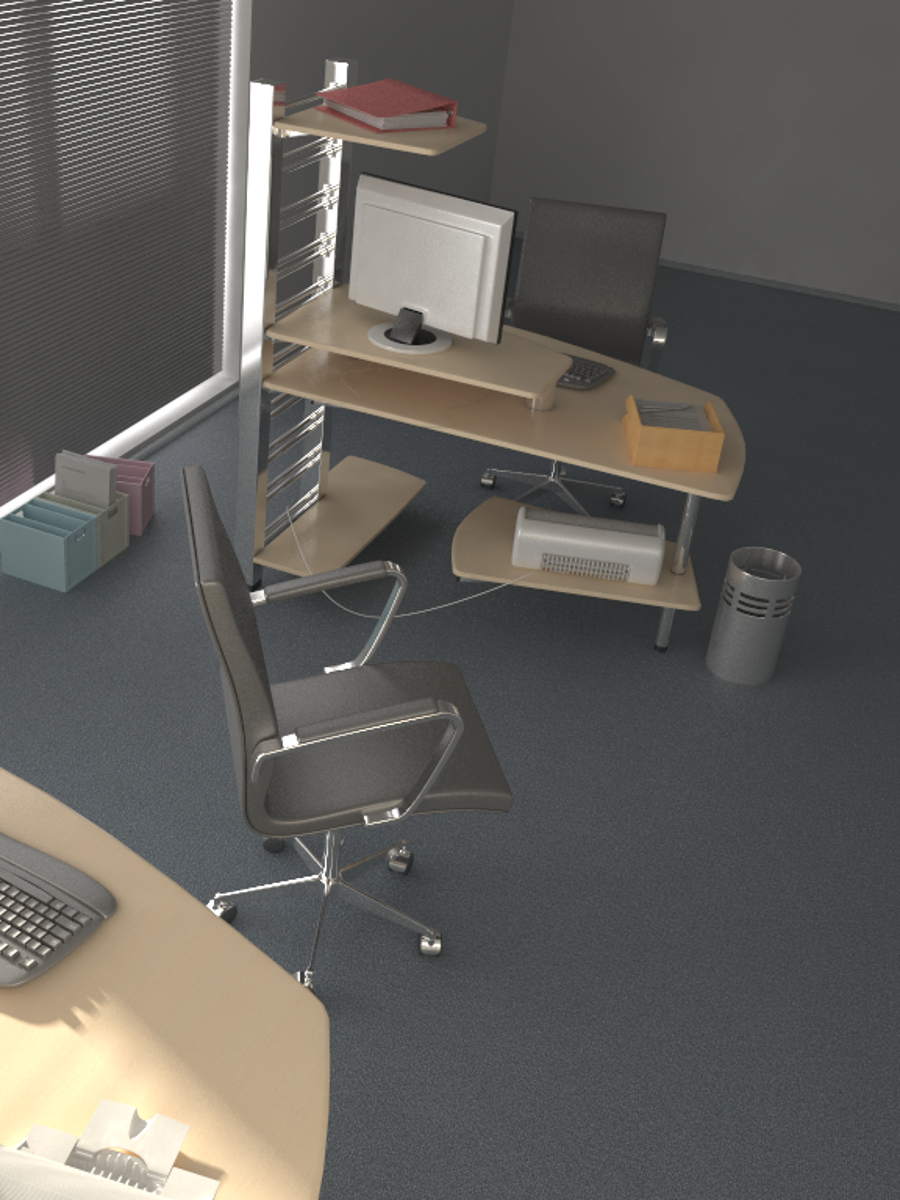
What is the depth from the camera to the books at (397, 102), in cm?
383.7
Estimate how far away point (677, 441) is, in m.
3.845
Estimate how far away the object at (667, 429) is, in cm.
384.6
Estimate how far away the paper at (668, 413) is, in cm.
385.6
